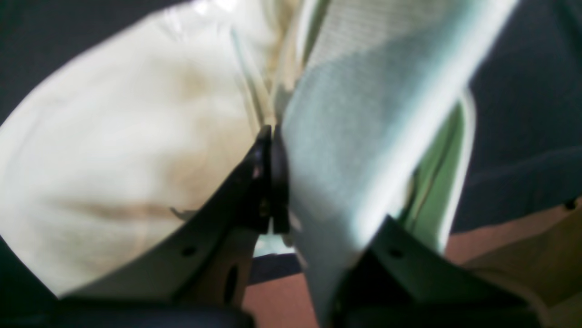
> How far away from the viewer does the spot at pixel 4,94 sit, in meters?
Approx. 0.159 meters.
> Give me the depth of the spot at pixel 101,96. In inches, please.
Approx. 6.3 inches.
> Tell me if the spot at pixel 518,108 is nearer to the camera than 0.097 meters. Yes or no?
No.
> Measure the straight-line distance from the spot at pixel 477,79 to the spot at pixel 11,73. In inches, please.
Approx. 11.9 inches.
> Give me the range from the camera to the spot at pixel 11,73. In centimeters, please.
Approx. 15.4 centimeters.
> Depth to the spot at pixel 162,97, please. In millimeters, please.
Approx. 162 millimeters.
